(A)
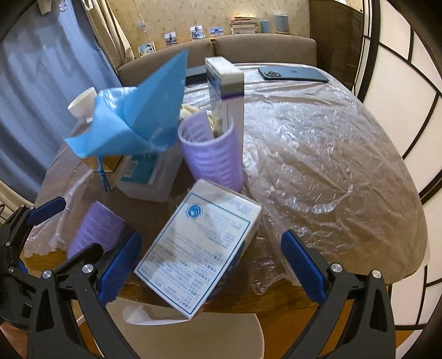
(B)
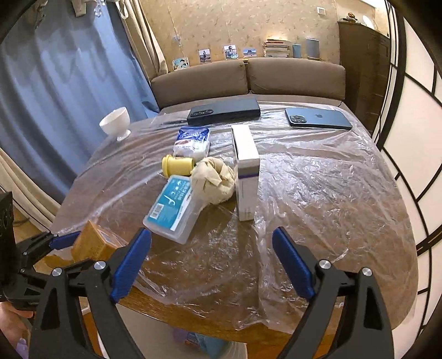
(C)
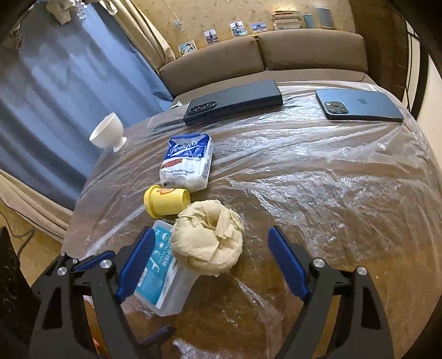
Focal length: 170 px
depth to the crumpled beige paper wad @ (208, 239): 10.5 centimetres
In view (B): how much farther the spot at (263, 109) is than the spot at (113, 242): 15.5 centimetres
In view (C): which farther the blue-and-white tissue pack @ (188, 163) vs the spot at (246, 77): the spot at (246, 77)
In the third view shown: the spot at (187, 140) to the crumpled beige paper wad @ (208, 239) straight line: 12.6 centimetres
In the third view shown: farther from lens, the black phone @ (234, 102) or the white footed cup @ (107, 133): the white footed cup
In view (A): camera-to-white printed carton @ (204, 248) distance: 10.2 centimetres
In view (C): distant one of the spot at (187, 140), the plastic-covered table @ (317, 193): the spot at (187, 140)
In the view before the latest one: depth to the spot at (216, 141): 28.4 centimetres
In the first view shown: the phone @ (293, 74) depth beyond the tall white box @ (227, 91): 16.8 centimetres
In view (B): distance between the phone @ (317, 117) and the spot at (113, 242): 39.6 centimetres
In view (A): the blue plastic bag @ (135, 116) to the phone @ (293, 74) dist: 33.8 centimetres
